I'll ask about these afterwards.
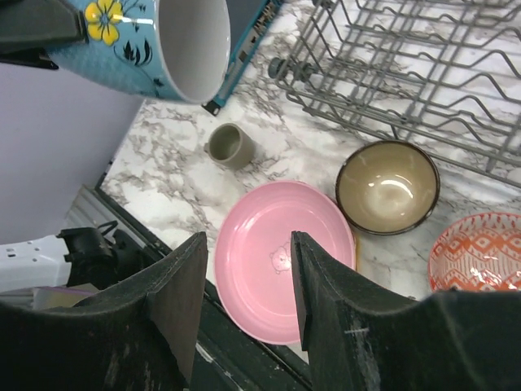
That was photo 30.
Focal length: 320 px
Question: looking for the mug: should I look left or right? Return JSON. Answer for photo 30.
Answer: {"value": "left"}

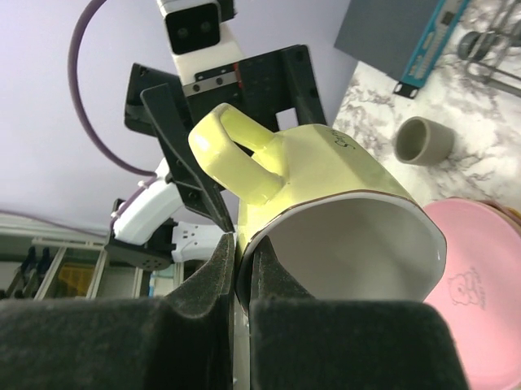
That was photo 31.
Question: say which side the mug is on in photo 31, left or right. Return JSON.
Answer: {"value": "right"}

